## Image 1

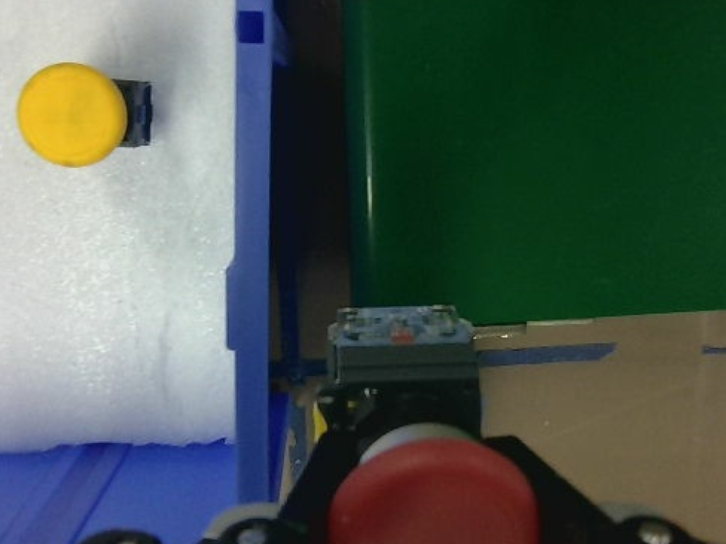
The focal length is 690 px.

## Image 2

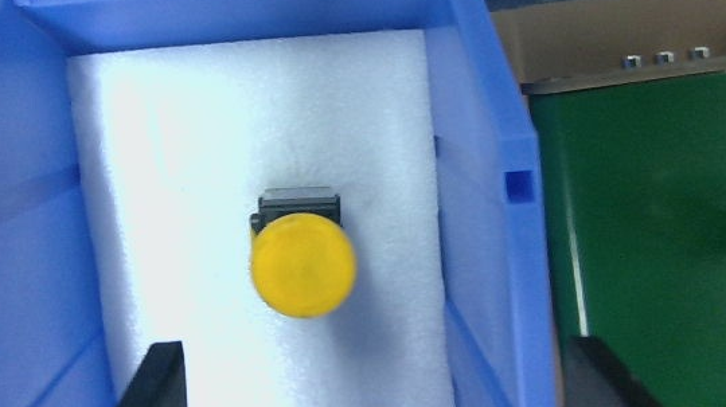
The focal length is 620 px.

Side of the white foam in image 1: left.
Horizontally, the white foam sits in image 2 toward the left.
